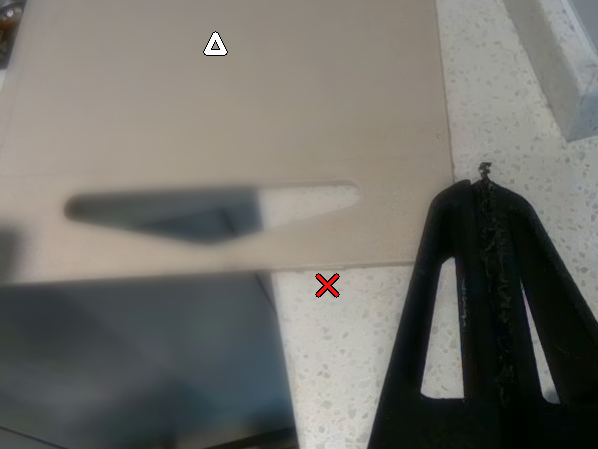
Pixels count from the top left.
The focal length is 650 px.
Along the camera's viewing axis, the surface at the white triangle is 40.6 centimeters out.
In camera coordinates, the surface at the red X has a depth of 32.8 centimeters.
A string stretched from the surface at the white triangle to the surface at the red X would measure 17.2 centimeters.
